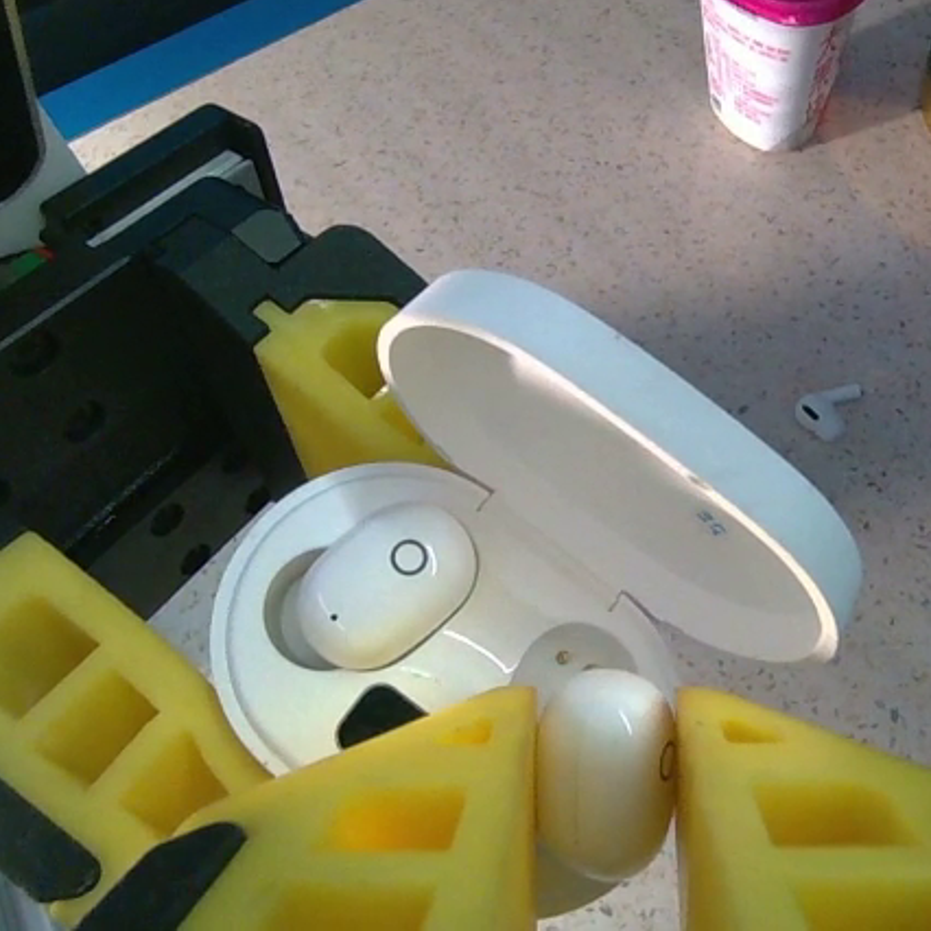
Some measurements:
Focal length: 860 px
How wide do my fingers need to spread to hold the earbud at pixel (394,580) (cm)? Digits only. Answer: 1.5
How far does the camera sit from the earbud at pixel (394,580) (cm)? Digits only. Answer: 9.6
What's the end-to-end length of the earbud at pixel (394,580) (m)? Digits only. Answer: 0.024
